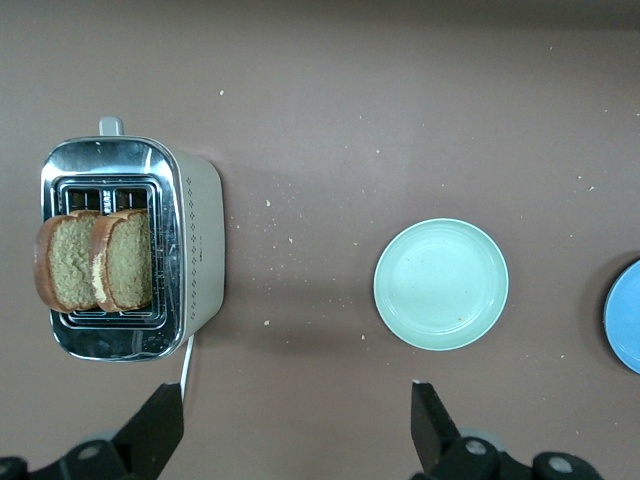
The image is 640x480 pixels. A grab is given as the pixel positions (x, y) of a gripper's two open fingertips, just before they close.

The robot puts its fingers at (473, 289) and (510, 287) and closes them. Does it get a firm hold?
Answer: Yes

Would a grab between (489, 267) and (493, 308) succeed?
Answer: No

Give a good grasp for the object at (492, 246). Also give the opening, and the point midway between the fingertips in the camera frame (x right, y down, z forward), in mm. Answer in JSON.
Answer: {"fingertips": [[470, 284], [512, 292]], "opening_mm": 64, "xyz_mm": [256, 67, 587]}

